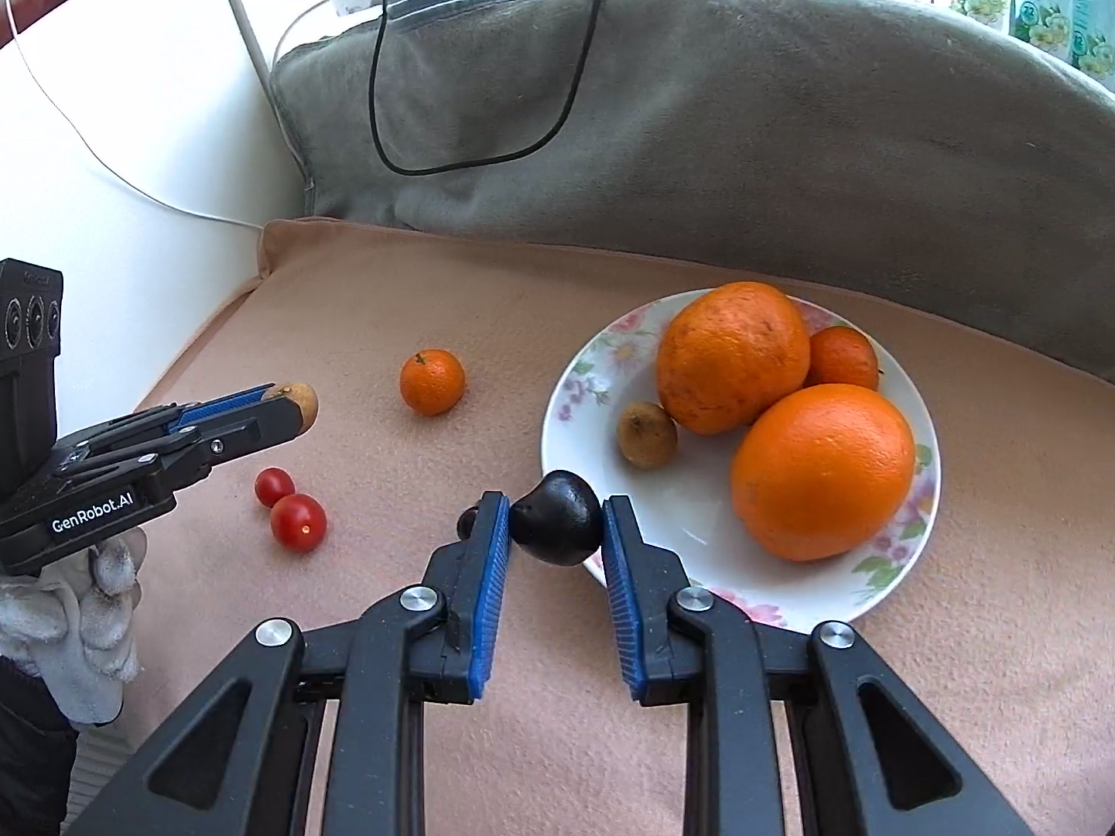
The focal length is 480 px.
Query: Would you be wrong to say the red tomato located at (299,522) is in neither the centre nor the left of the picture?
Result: yes
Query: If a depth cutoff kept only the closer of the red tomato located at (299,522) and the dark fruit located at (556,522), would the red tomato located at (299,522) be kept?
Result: no
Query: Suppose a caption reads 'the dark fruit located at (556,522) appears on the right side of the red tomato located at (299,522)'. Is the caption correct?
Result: yes
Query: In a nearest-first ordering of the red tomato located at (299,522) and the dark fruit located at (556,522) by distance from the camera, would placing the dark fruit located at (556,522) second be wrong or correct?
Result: wrong
